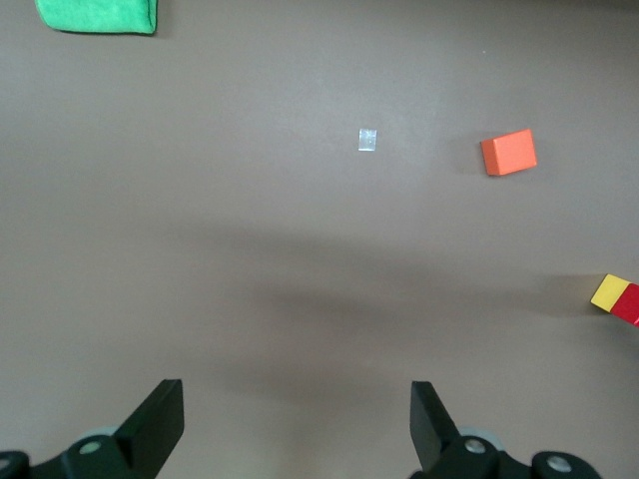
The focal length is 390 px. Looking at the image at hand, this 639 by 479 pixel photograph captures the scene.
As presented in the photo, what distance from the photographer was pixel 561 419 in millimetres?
623

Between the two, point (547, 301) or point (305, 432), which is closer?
point (547, 301)

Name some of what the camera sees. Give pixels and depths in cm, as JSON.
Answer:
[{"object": "table", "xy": [296, 418], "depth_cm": 64.6}]

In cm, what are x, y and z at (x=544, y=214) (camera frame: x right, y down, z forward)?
(32.1, -4.3, 55.6)

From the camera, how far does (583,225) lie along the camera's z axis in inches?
21.88

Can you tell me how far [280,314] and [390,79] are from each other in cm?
38.1

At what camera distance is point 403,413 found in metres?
0.633

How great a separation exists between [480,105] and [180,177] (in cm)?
43.9

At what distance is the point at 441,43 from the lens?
0.513m

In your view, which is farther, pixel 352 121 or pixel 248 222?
pixel 248 222

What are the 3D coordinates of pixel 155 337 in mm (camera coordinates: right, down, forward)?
(-273, 154, 629)

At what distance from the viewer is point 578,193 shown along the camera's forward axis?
546mm

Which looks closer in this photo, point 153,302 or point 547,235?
point 547,235

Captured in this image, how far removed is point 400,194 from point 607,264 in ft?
1.065

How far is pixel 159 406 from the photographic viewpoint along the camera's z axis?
12.9cm

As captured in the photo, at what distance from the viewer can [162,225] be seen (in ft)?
1.930

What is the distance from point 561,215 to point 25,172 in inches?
31.49

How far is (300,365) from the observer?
62.4cm
